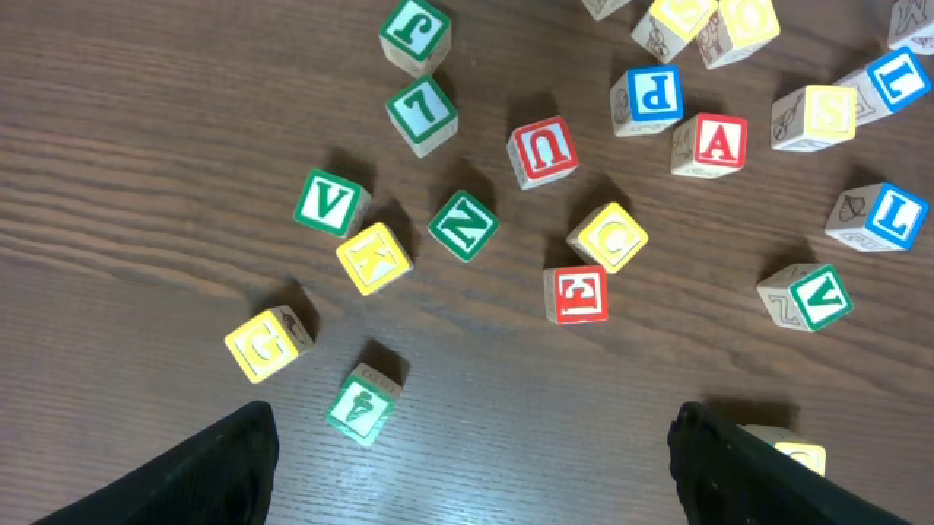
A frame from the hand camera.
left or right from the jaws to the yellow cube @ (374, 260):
Left.
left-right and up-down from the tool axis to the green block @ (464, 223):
0.3 centimeters to the left / 2.3 centimeters down.
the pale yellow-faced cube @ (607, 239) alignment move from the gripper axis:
7.6 centimeters to the right / 3.2 centimeters down.
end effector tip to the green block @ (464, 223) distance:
17.2 centimeters.
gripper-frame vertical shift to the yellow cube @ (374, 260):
3.9 centimeters down.
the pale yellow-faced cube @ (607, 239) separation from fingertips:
18.9 centimeters.
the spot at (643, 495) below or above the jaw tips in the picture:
Below.
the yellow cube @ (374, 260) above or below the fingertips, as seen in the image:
Above.
